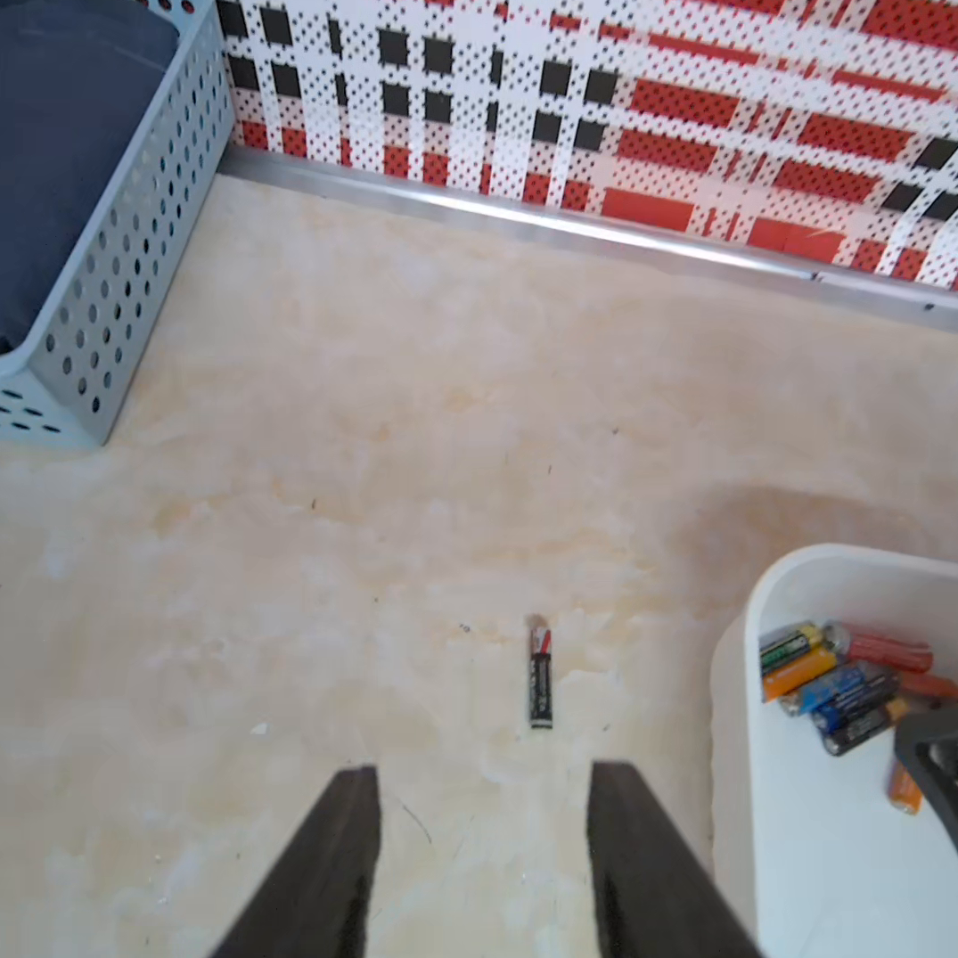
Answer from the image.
What forward distance along the gripper's pointing direction separates the fingertips from the blue basket @ (46, 393)?
19.1 centimetres
